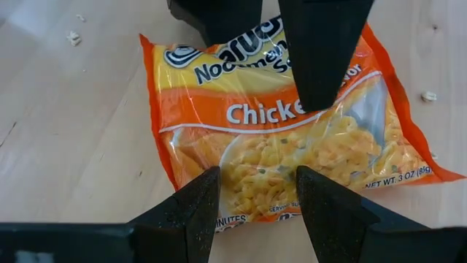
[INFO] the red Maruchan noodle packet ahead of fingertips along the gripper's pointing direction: 0.011 m
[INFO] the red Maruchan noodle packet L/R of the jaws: left
